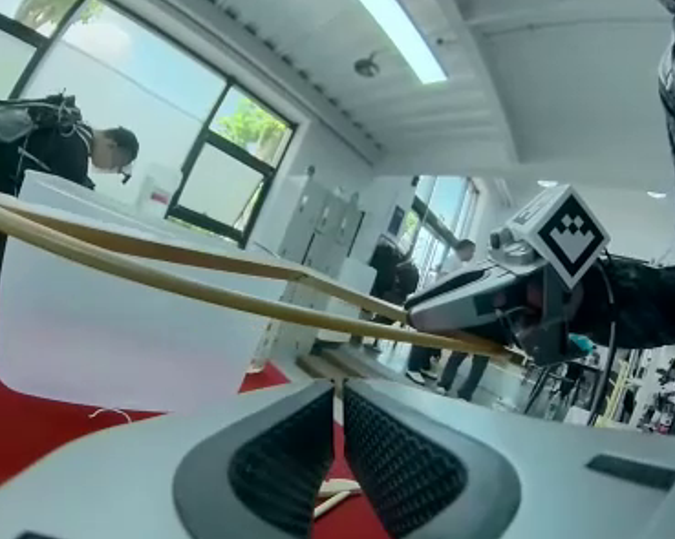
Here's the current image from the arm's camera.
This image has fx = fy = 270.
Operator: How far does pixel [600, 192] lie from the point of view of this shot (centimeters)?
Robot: 378cm
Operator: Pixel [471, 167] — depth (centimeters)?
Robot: 274cm
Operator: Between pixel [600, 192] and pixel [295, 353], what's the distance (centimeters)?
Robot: 584cm
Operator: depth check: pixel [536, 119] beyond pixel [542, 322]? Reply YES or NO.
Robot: YES
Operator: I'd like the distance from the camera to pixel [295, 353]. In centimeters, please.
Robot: 307cm
